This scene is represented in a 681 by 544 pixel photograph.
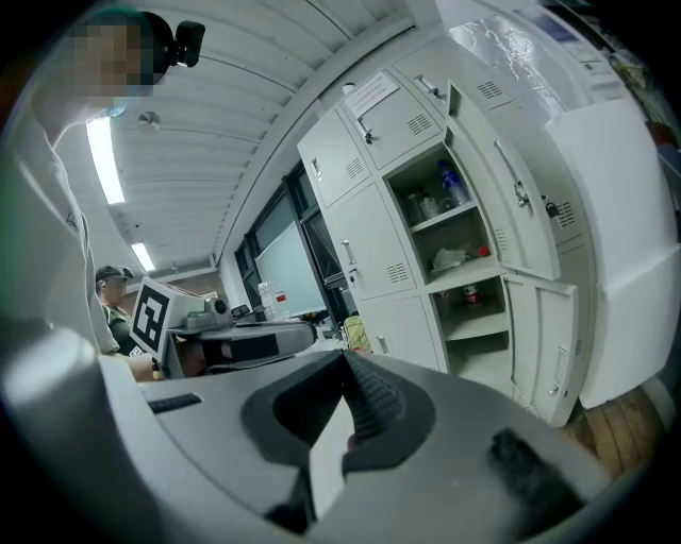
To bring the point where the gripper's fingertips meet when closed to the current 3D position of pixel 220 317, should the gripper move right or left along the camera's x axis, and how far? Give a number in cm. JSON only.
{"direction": "left", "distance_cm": 13.9}

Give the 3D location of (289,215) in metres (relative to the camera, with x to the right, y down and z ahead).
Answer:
(-0.751, -0.794, 2.180)

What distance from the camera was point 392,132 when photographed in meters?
0.467

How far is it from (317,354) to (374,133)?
72.9 cm

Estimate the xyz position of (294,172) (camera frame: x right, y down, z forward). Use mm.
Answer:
(-654, -1333, 1945)

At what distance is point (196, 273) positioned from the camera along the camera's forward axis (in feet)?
10.896

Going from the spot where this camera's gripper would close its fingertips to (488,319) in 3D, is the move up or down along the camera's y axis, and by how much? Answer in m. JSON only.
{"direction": "down", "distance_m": 0.142}

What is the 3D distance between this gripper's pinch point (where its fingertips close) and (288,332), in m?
0.051

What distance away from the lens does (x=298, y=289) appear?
2212 millimetres

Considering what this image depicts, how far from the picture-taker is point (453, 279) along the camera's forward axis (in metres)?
0.454

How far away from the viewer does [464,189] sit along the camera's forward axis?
51.9 cm

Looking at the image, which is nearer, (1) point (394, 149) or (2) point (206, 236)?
(1) point (394, 149)

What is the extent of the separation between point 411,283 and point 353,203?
15.10 inches

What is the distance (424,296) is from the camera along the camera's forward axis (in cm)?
52.6

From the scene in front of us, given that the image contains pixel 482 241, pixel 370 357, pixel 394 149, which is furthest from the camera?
pixel 482 241

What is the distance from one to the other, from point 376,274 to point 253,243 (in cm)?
309.1

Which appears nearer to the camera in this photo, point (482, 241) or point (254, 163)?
point (482, 241)

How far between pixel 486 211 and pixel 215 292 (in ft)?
16.104

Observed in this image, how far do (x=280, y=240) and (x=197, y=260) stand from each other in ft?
10.224

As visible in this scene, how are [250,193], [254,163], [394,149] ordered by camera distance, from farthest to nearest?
[250,193] > [254,163] > [394,149]

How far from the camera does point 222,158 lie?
152.0cm

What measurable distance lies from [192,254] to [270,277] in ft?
8.512

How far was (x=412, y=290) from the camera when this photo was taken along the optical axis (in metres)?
0.548

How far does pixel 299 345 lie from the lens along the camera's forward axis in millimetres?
140

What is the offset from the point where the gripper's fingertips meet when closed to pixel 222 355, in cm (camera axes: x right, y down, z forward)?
(-10.1, 2.4, 0.9)

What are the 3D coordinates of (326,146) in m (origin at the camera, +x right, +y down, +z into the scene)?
(-0.077, -0.587, 0.646)
